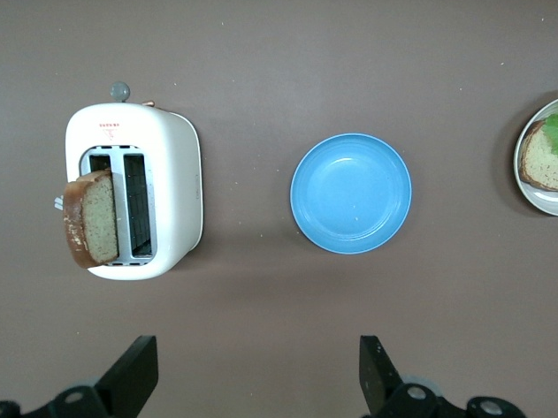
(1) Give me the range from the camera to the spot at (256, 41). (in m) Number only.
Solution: 0.544
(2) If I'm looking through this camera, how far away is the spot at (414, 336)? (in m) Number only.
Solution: 0.620
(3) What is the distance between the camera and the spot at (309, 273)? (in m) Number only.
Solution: 0.602
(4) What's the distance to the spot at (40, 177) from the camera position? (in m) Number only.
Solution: 0.577
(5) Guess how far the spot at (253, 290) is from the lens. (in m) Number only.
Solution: 0.607
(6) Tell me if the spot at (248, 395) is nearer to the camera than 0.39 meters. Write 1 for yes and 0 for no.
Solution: 0
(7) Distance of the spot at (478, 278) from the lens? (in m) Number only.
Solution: 0.604
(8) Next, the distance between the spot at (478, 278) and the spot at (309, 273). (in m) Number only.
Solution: 0.304
